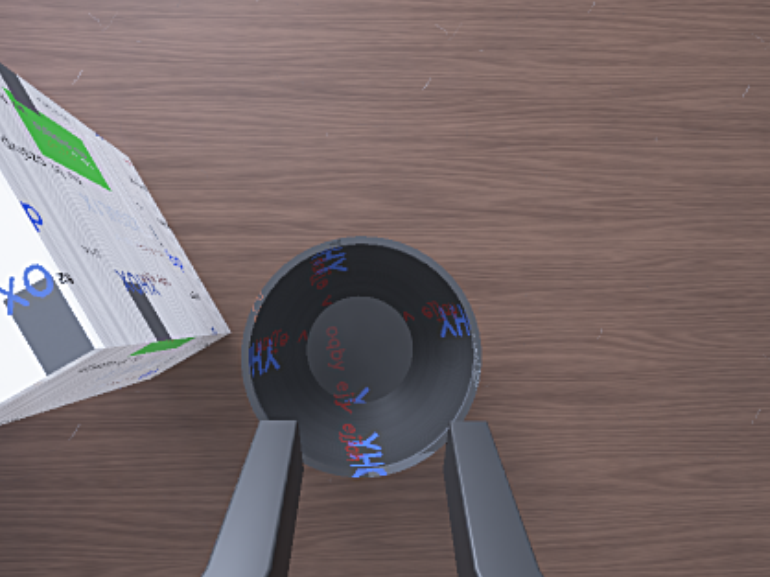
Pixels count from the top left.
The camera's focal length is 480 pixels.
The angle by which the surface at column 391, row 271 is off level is 63 degrees.
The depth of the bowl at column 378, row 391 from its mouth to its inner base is 43 millimetres.
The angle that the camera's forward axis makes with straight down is 6 degrees.
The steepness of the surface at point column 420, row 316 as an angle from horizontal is 54 degrees.
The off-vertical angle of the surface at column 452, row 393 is 17 degrees.
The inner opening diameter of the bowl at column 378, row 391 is 93 millimetres.
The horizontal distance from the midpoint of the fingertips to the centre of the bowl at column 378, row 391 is 8 millimetres.
